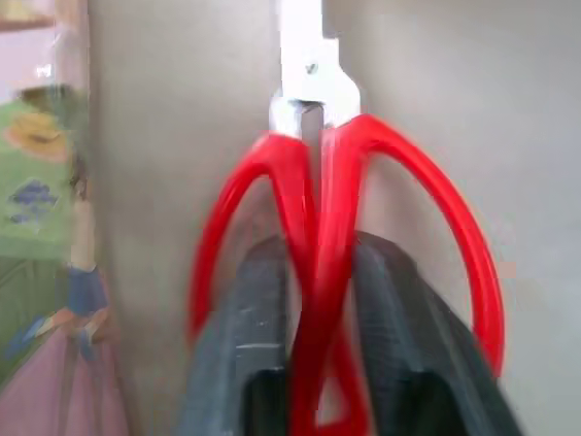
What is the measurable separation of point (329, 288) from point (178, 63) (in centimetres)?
8.3

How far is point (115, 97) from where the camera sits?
12.0 centimetres

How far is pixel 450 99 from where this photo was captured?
0.124 meters

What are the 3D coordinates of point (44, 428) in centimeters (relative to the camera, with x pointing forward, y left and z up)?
(8.6, 5.4, -4.6)

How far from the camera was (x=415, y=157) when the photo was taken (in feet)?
0.344

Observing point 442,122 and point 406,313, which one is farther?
point 442,122

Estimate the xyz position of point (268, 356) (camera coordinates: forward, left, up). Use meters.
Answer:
(0.060, 0.003, -0.020)

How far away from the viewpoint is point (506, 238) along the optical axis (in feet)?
0.369

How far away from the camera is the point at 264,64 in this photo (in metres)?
0.124

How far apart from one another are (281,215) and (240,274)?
0.023m

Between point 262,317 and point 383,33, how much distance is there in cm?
10.3

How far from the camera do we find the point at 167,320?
0.108 metres

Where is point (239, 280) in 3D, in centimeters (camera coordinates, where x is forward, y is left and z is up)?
(7.5, 0.9, -1.2)

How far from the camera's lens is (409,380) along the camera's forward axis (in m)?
0.061

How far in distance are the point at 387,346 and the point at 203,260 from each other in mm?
53

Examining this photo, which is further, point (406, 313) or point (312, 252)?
point (312, 252)

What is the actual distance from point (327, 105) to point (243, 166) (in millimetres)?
27

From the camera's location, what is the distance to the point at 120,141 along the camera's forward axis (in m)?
0.117

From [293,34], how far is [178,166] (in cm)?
4.8

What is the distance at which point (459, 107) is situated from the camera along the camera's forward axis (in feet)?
0.404

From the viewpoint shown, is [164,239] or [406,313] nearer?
[406,313]
